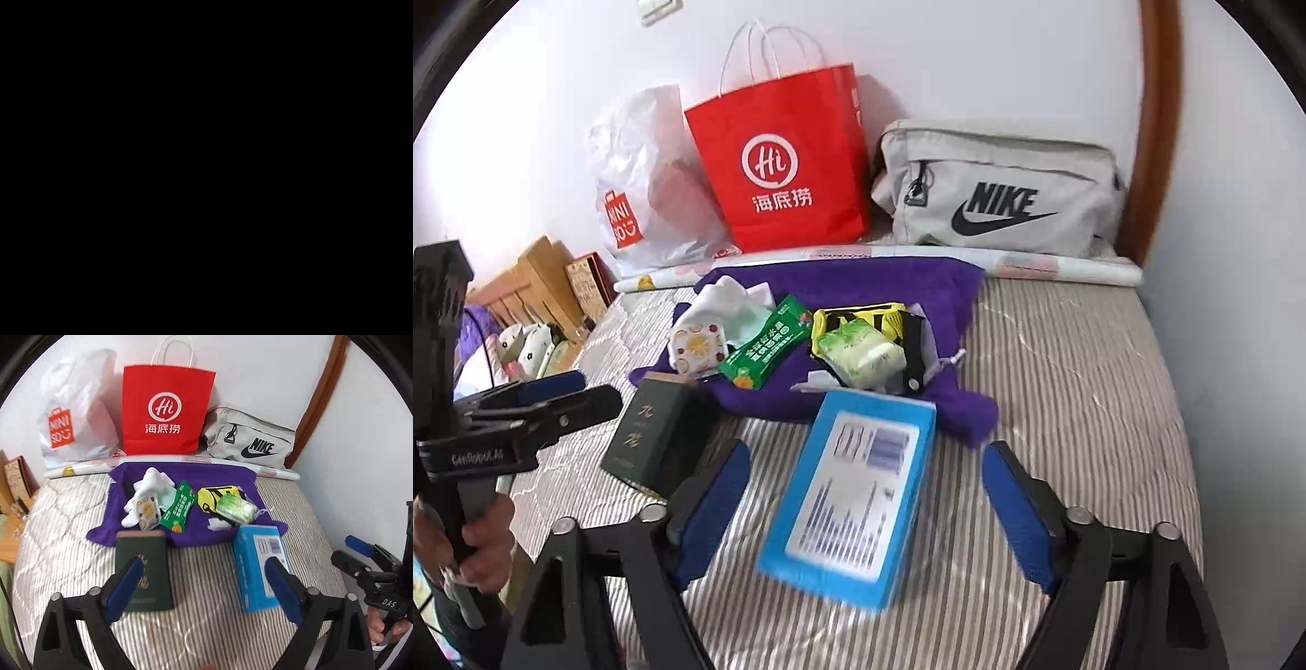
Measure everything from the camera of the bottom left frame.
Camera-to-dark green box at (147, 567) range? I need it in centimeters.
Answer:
19.8 centimeters.
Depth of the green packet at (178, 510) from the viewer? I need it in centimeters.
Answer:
32.0 centimeters.
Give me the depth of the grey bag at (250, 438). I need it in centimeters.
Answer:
43.6 centimeters.
